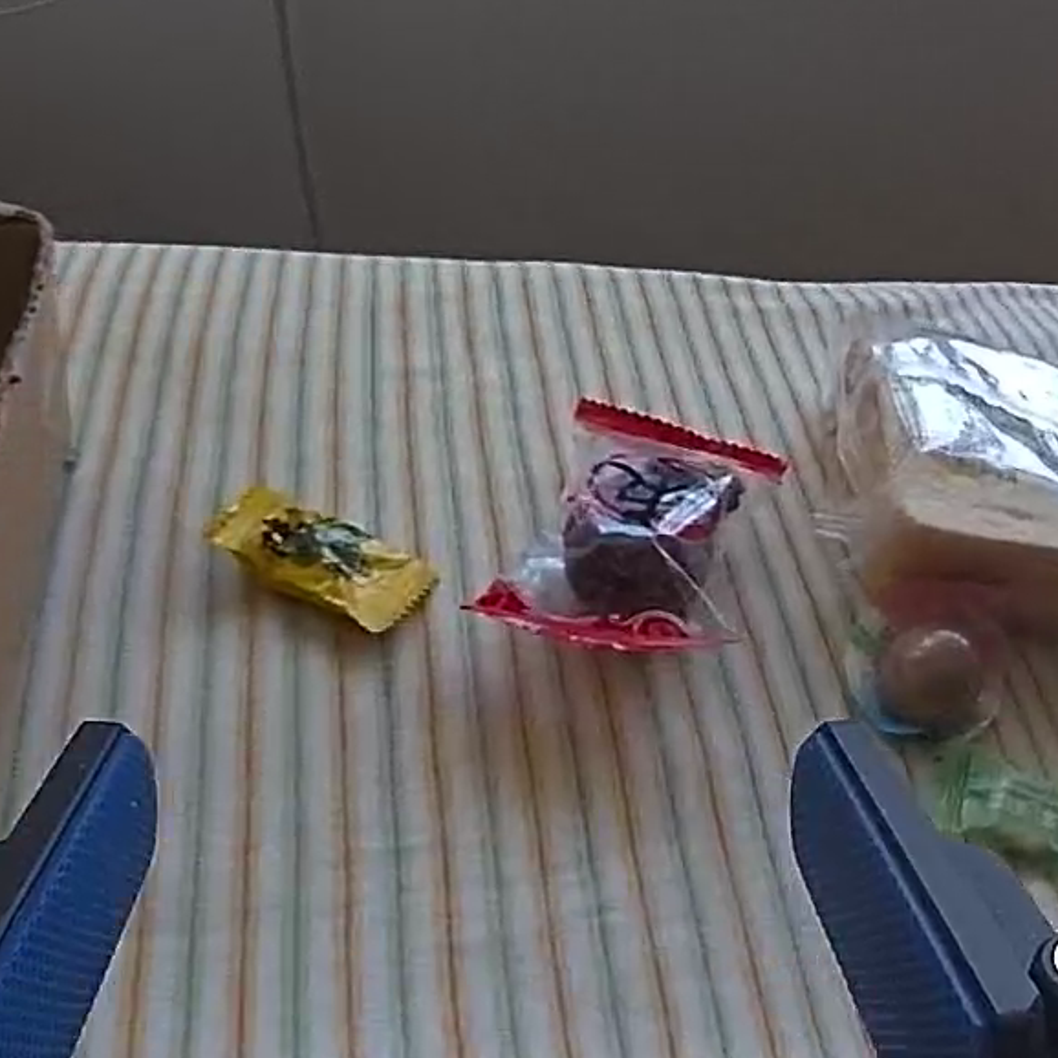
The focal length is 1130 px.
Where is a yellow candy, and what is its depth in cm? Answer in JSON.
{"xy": [308, 553], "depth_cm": 24.3}
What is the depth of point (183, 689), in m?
0.223
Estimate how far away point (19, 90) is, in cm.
63.1
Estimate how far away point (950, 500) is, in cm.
24.9
